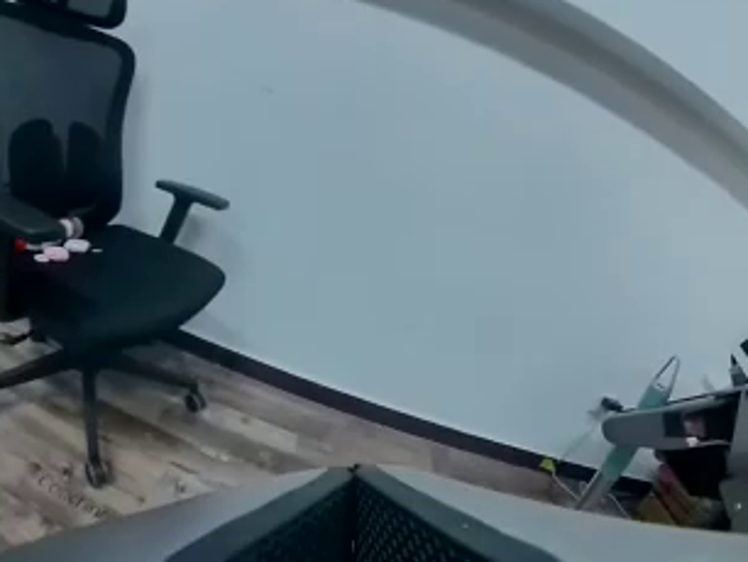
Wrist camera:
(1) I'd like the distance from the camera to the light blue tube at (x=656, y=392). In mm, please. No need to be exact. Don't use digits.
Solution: two hundred forty-two millimetres
